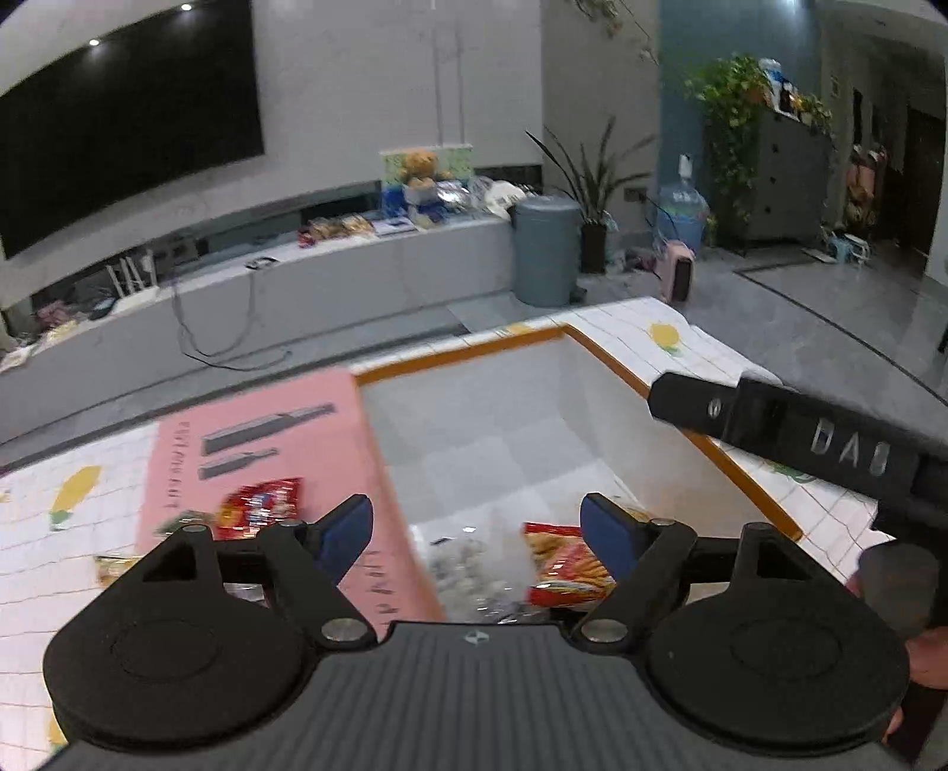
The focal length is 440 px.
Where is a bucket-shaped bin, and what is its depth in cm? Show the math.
Pixel: (544, 249)
Endpoints: (513, 250), (580, 253)
Apparent size = √((580 − 513)² + (253 − 250)²) = 67 px
Actual size ≈ 24.9 cm
Distance = focal length × actual size / apparent size = 440 × 24.9 / 67 = 163.5 cm
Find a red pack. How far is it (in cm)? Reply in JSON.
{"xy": [260, 505], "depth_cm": 35.0}
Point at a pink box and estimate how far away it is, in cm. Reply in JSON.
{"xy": [267, 433], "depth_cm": 46.5}
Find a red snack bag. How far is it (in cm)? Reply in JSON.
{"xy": [563, 563], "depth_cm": 29.3}
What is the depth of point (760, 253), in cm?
229.6
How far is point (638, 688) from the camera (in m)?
0.048
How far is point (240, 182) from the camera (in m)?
1.325
